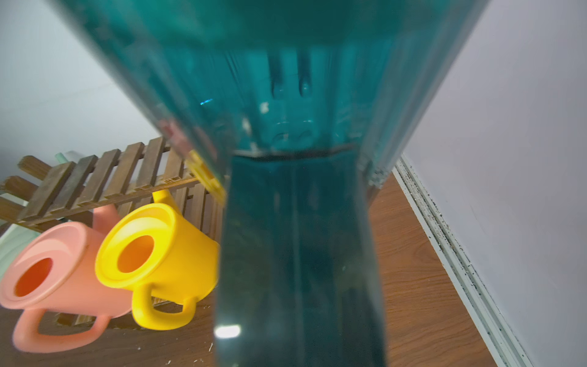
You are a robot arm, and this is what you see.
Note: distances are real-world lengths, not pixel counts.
Prompt: how far is it the spot at pixel (72, 89) to the spot at pixel (529, 318)
Reply in plain English.
Response: roughly 92.8 centimeters

Prompt: how far is it the spot at pixel (530, 144) to the spot at pixel (196, 274)
Reply in plain English.
Response: roughly 46.5 centimeters

Prompt: how far is it the spot at pixel (393, 267) to the spot at pixel (131, 288)
Reply in plain English.
Response: roughly 41.8 centimeters

Prompt: Identify the one closer to the camera: the spot at pixel (529, 318) or the spot at pixel (196, 274). Reply in plain English.
Response: Closer: the spot at pixel (196, 274)

